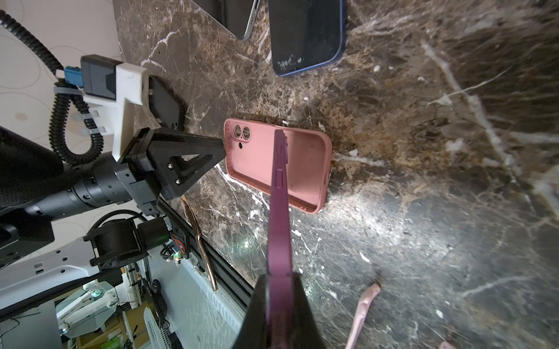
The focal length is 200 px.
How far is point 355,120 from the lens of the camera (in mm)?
153

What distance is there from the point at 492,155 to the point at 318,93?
11.8cm

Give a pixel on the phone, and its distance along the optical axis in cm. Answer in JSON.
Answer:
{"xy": [279, 196], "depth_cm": 9.1}

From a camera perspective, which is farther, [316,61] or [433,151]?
[316,61]

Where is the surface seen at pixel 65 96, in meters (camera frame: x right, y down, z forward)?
(-0.191, -0.064, 0.174)

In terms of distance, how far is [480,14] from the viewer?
0.332 feet

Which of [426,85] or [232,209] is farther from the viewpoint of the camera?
[232,209]

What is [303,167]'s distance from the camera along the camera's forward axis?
19.2 centimetres

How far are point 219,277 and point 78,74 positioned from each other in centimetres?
34.2

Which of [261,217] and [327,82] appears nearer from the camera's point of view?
[327,82]

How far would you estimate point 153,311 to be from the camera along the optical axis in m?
0.732

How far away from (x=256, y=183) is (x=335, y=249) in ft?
0.376

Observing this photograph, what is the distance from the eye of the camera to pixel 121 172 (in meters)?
0.189

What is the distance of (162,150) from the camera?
0.209 metres

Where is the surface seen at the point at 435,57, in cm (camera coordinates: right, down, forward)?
(9.2, -6.4, 11.6)

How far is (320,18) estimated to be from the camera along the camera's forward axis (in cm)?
14.8

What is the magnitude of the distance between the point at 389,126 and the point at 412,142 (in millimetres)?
18

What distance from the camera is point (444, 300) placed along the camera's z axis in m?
0.136
